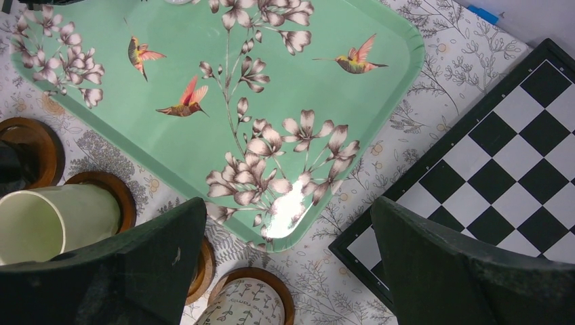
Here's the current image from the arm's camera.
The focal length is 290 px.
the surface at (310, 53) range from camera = 13.5 in.
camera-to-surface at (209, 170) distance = 14.3 in.
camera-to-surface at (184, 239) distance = 4.7 in.
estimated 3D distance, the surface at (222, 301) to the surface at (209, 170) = 5.9 in.
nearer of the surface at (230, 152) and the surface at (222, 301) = The surface at (222, 301).
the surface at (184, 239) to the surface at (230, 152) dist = 9.7 in.
